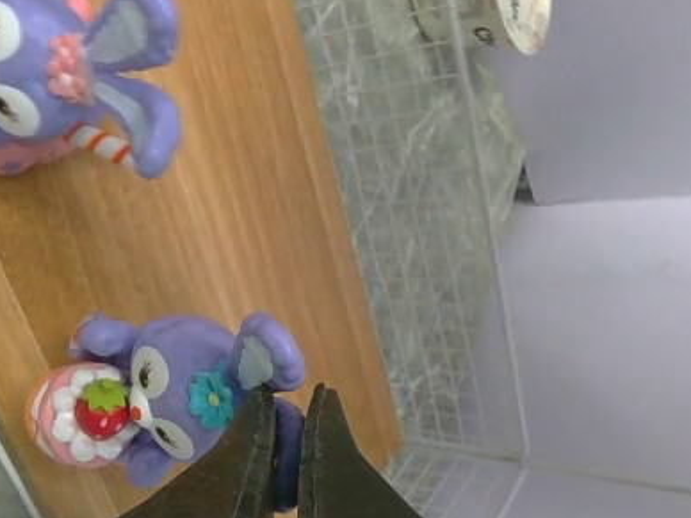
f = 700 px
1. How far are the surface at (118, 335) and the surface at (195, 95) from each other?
around 0.119 metres
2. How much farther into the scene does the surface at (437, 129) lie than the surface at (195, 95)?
around 0.186 metres
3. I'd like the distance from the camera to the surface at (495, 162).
around 0.527 metres
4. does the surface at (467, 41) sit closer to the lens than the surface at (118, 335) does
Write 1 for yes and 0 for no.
0
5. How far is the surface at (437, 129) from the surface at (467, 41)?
around 0.054 metres
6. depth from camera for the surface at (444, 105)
around 0.457 metres
